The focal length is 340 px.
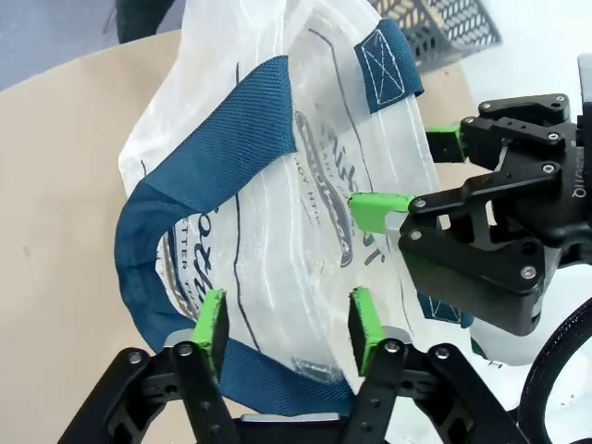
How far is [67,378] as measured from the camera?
0.964ft

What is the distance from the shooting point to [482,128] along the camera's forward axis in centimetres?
15.9

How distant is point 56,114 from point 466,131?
16.12 inches

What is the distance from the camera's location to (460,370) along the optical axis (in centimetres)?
8.9

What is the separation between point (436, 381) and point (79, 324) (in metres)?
0.36

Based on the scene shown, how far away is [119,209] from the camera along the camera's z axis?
0.35 metres

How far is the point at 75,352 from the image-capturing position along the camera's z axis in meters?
0.30

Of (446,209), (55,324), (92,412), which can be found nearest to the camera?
(92,412)

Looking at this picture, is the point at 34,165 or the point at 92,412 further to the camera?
the point at 34,165

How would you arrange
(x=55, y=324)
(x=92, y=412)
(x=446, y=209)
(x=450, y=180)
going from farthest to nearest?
1. (x=450, y=180)
2. (x=55, y=324)
3. (x=446, y=209)
4. (x=92, y=412)

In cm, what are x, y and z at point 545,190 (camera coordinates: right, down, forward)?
(9.5, -1.4, 9.8)

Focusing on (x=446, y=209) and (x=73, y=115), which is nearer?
(x=446, y=209)

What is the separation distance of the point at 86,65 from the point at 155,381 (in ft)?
1.33

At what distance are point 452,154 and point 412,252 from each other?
0.10 m

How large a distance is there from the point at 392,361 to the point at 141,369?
7.9cm

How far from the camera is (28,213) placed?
29.2cm

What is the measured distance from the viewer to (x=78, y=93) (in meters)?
0.33

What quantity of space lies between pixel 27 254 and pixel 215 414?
34.2 cm

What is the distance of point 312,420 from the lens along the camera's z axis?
0.263ft

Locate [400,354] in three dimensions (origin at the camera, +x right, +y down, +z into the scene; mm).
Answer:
(36, 40, 99)

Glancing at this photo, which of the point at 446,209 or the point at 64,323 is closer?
the point at 446,209

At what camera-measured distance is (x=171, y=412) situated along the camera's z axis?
0.35 m

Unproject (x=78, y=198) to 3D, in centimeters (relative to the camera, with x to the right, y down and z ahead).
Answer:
(-23.5, -3.4, 32.3)
